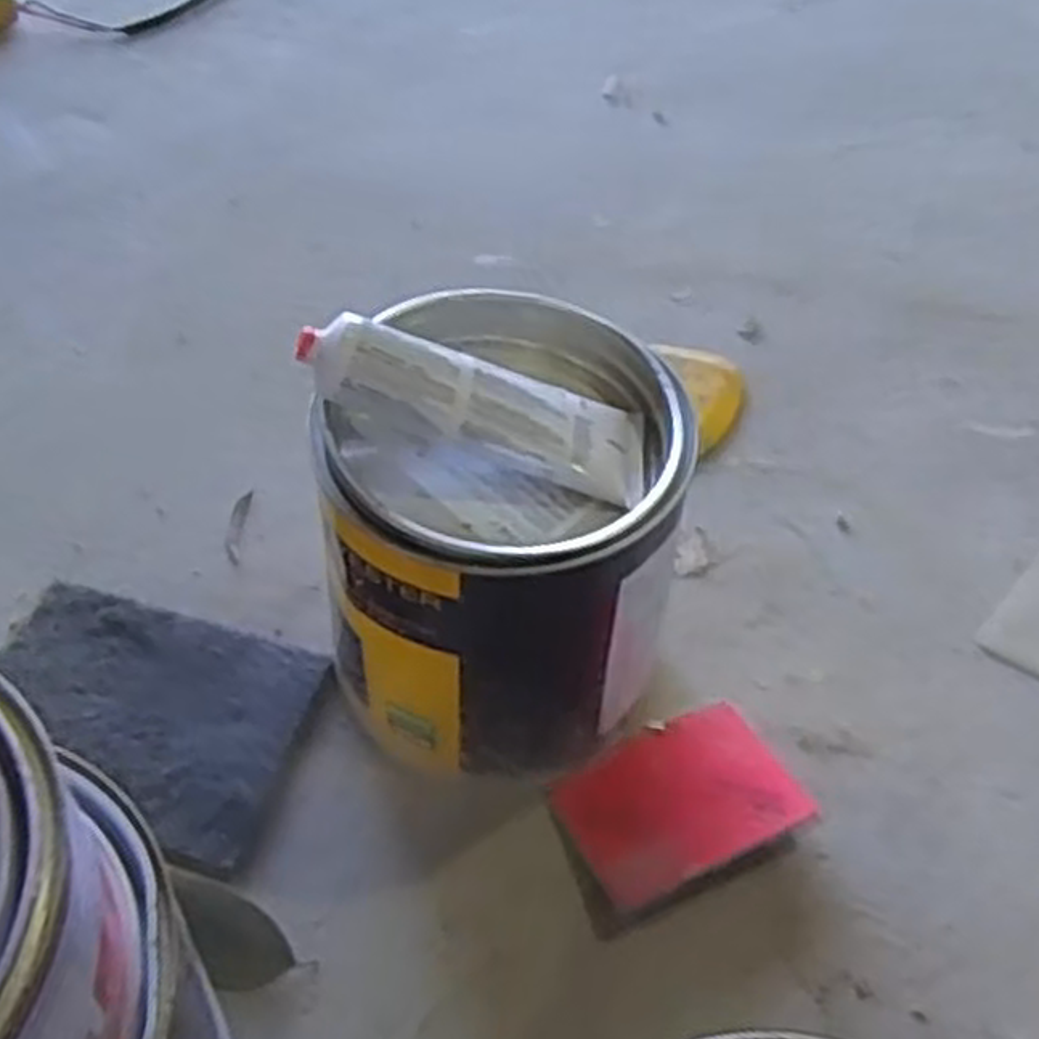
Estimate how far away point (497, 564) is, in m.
0.443
